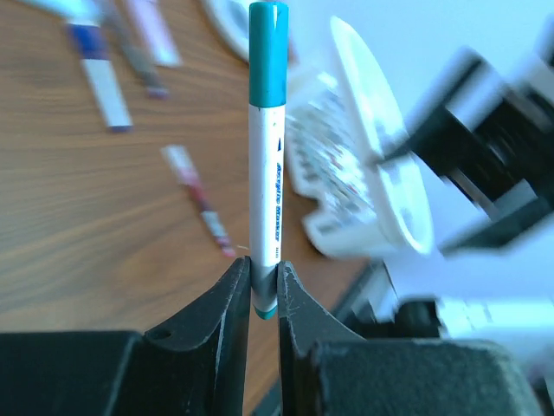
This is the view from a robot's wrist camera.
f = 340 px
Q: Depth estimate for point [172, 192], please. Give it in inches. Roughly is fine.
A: 14in
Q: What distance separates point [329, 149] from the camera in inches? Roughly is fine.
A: 21in
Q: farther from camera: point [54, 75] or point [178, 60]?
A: point [178, 60]
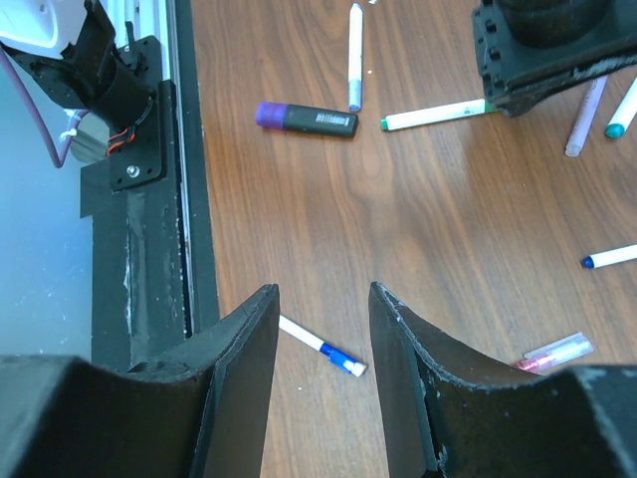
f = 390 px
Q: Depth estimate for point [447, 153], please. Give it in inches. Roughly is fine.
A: 14in
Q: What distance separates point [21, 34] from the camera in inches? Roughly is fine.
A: 12in
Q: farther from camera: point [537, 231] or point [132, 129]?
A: point [132, 129]
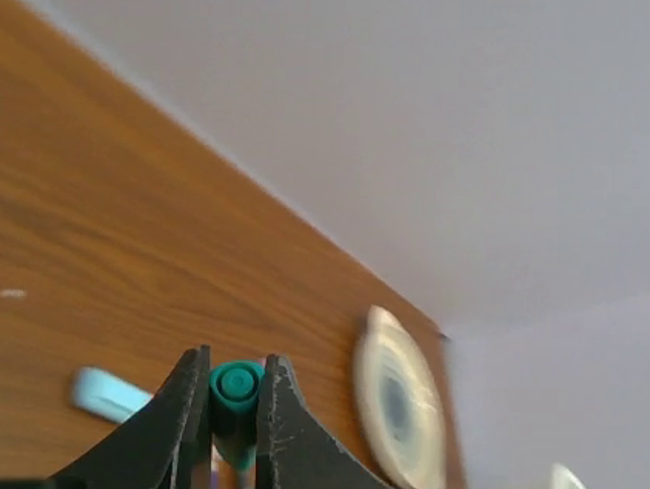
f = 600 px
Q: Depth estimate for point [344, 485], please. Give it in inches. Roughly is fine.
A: 3in
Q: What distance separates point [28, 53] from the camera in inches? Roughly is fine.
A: 16in
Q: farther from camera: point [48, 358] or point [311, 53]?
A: point [311, 53]
